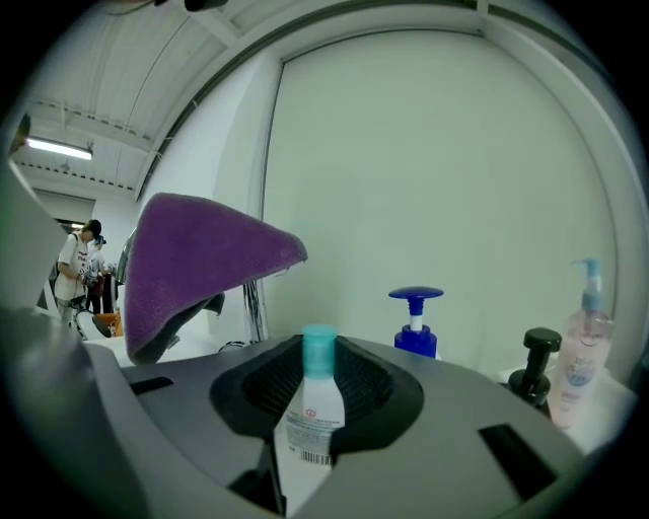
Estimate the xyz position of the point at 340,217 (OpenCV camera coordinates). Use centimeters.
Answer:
(4.7, -12.1, 39.5)

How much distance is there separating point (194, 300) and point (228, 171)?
1.531 feet

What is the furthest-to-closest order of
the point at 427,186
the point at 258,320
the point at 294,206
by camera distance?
the point at 294,206
the point at 427,186
the point at 258,320

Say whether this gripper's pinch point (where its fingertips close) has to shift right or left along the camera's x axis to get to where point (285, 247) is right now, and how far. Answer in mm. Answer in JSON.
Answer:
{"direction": "left", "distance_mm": 30}

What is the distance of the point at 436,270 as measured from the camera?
0.992 ft

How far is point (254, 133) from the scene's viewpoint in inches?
18.70

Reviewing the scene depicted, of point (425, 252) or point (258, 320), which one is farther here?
point (425, 252)

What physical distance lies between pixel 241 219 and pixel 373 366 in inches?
6.03

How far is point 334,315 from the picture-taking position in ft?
1.270

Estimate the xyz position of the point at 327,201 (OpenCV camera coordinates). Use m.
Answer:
(0.013, -0.173, 0.412)

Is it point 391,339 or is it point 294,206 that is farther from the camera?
point 294,206

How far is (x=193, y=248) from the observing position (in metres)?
0.100

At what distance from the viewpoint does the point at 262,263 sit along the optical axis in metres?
0.134

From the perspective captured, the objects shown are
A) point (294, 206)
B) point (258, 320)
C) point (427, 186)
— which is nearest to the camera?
point (258, 320)

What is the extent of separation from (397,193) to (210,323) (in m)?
0.573

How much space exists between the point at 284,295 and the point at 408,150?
1.782ft

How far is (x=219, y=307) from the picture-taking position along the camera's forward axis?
0.189m

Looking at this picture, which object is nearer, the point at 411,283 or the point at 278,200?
the point at 411,283

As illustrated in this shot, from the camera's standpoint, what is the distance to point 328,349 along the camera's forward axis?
10.0 centimetres

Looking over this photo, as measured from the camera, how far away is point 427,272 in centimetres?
31.0

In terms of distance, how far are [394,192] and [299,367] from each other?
1.326 feet

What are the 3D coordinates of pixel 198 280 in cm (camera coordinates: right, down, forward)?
(-9.8, 1.3, 10.2)

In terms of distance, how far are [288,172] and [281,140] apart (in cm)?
18.6

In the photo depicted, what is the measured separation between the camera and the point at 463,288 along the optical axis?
27.5cm

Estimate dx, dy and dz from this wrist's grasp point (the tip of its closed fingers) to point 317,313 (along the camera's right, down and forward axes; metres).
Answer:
(-0.005, 0.084, 0.299)

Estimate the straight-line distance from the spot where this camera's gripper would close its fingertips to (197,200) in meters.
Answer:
0.153

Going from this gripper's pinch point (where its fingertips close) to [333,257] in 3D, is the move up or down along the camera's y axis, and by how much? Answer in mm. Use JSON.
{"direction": "up", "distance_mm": 66}
